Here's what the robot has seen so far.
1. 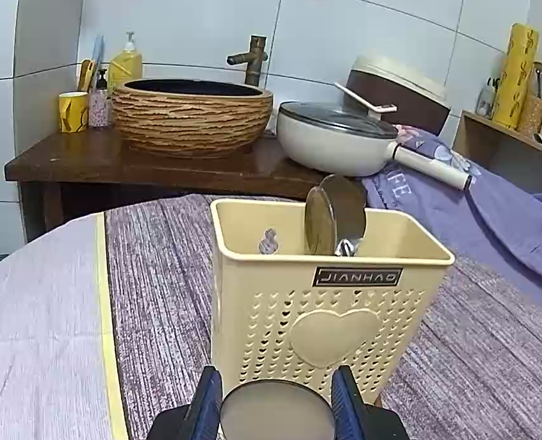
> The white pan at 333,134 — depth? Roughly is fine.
around 79 centimeters
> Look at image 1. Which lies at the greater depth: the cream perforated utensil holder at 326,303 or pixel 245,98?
pixel 245,98
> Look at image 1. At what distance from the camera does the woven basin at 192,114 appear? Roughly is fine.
around 76 centimeters
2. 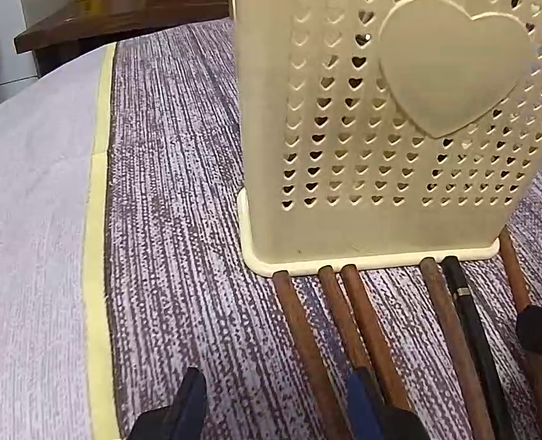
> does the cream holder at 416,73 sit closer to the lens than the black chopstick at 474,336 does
yes
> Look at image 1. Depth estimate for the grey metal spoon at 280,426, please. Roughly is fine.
around 12 centimeters
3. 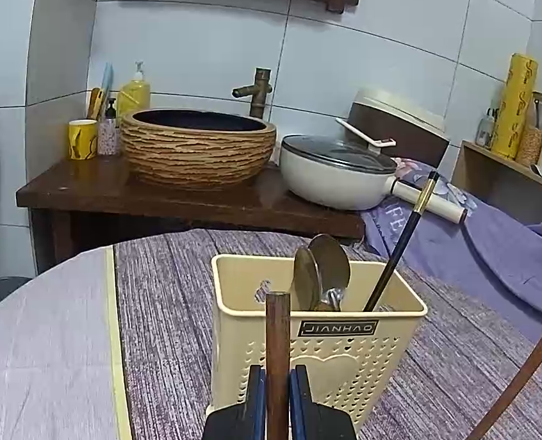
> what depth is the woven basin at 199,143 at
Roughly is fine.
around 79 centimeters
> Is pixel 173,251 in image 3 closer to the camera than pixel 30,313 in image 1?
no
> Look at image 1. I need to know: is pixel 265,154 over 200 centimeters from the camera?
no
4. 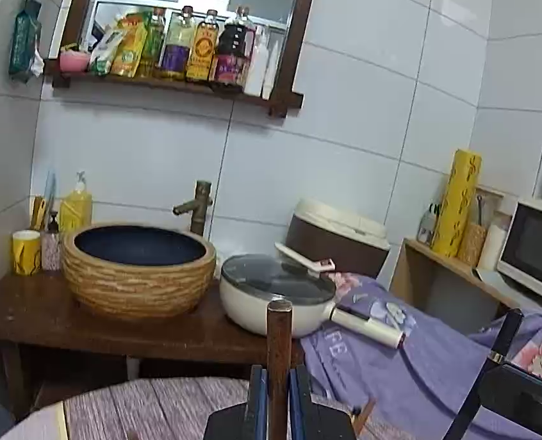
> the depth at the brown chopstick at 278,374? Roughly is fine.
around 11 centimeters
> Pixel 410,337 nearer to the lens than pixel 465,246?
yes
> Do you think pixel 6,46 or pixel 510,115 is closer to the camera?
pixel 6,46
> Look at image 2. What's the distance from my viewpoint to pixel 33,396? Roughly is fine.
around 12 centimeters
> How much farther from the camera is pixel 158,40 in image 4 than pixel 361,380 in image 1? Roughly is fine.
73 centimeters
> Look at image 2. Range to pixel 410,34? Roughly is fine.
around 10 centimeters
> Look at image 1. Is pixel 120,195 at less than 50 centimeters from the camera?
no
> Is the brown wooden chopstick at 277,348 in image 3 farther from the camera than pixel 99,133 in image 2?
no
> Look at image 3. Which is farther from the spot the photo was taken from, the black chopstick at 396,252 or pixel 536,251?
pixel 536,251
